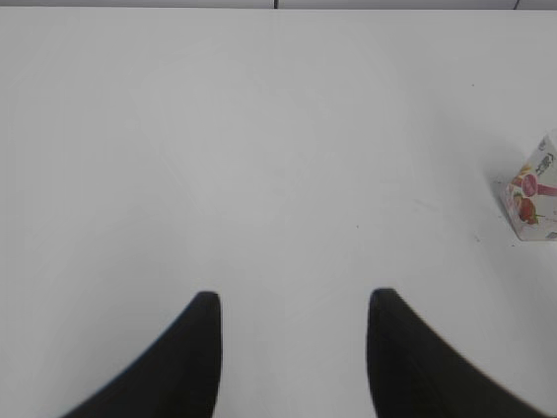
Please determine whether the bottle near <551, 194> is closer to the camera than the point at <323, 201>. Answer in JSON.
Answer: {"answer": true}
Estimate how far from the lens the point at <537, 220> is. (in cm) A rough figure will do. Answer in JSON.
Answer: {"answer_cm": 40}
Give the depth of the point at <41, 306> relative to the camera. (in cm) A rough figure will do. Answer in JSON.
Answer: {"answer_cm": 37}
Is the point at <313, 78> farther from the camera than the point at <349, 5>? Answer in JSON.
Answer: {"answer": false}
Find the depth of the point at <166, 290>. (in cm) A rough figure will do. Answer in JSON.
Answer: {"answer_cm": 38}
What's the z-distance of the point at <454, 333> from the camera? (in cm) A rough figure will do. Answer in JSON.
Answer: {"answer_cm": 36}
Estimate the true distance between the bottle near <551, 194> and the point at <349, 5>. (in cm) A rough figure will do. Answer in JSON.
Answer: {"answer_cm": 44}
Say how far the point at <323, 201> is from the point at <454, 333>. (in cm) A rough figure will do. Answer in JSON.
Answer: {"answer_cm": 15}
